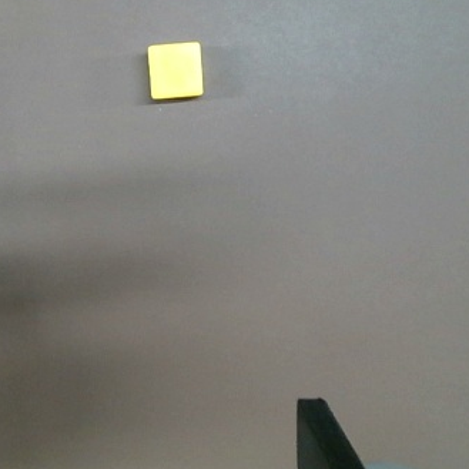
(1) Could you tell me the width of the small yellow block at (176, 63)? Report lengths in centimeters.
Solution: Roughly 4.9 cm.
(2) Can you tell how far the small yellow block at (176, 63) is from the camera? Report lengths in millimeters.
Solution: Roughly 529 mm.
